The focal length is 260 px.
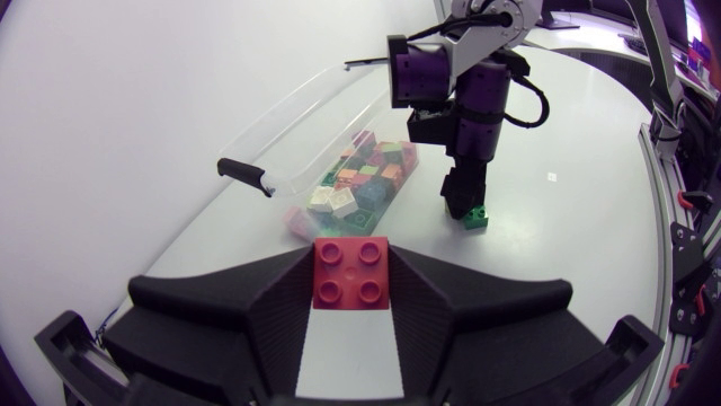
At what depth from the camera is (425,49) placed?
8.25 inches

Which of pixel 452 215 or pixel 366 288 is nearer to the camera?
pixel 366 288

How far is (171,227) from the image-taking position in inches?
20.65

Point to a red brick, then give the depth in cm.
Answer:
(350, 271), 9.7 cm

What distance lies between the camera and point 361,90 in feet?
2.533

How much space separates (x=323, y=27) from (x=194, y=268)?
76.9 cm

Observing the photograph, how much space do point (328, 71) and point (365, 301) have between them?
42.7 centimetres

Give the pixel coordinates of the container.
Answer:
(295, 122)

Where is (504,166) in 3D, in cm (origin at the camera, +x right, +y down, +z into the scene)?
(25.3, -2.9, 36.5)

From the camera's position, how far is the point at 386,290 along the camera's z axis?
93mm

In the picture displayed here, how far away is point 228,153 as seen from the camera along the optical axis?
12.76 inches

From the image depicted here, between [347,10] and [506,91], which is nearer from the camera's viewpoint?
[506,91]

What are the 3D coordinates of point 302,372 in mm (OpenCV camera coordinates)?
(-56, 223, 239)

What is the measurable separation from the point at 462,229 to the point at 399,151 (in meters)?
0.143

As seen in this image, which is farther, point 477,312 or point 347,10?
point 347,10

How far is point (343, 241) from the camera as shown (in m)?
0.102

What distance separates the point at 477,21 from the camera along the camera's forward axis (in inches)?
6.46

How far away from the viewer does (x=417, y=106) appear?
26.2 centimetres

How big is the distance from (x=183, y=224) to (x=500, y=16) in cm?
72.2
